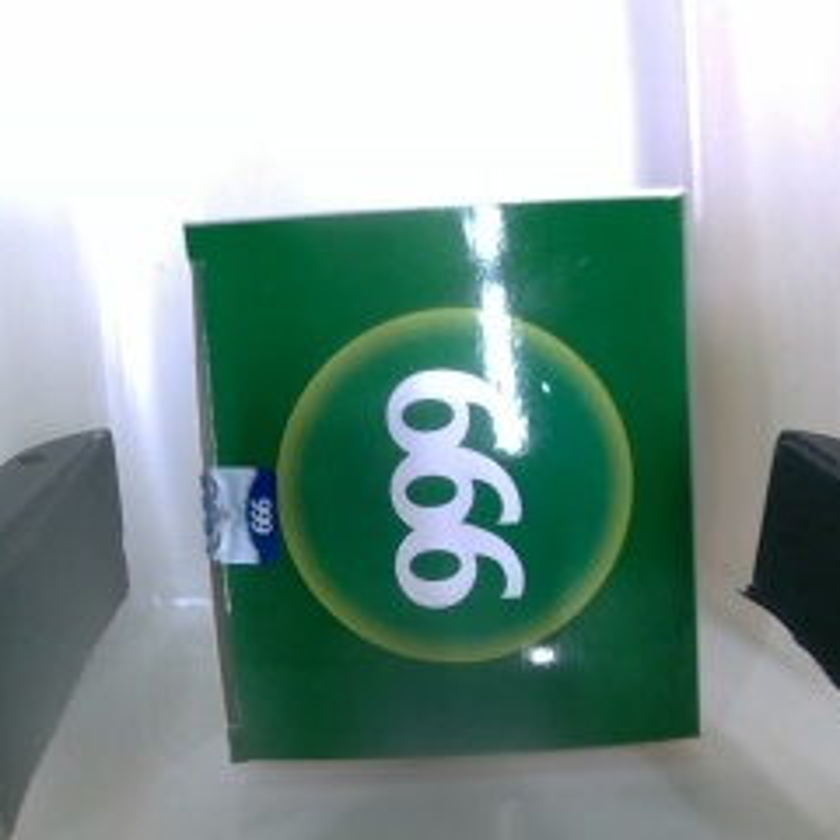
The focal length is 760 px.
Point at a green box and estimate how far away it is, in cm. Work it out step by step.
Location: (442, 365)
Opposite edges: (433, 212), (465, 750)
Apparent size = √((465 − 433)² + (750 − 212)²) = 539 px
Real size ≈ 8.9 cm
Distance from the camera = focal length × real size / apparent size = 760 × 8.9 / 539 = 12.5 cm
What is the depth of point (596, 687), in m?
0.126
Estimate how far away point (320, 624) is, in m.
0.128
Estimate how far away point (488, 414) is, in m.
0.123
